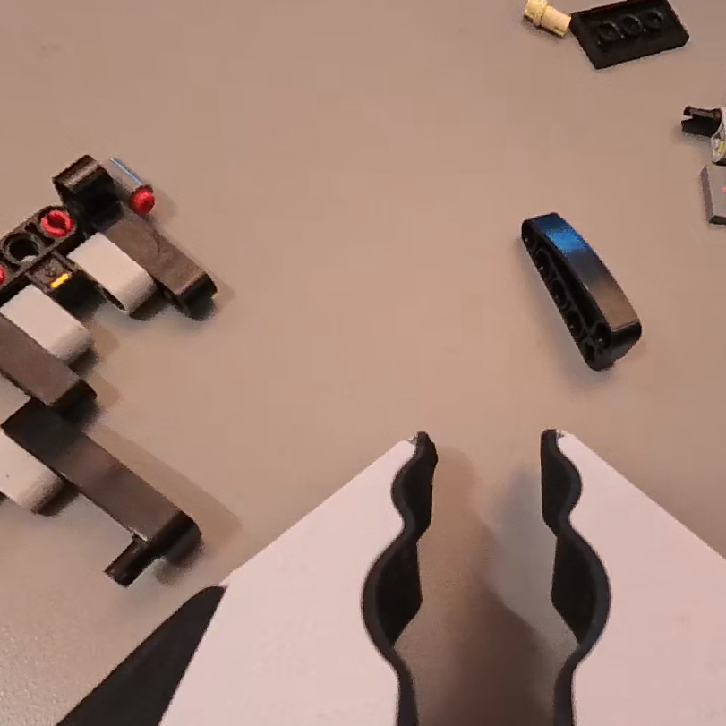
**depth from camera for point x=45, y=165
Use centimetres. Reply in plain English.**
The estimated depth of point x=45, y=165 from the camera is 17.7 centimetres.

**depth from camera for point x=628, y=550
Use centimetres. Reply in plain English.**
The estimated depth of point x=628, y=550 from the camera is 9.2 centimetres.

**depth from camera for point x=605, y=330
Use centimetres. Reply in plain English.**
The estimated depth of point x=605, y=330 from the camera is 16.1 centimetres.

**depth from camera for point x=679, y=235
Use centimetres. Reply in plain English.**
The estimated depth of point x=679, y=235 from the camera is 18.7 centimetres.

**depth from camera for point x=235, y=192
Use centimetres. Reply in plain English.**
The estimated depth of point x=235, y=192 from the camera is 17.9 centimetres.

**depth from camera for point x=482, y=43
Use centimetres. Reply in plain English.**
The estimated depth of point x=482, y=43 from the camera is 20.6 centimetres.

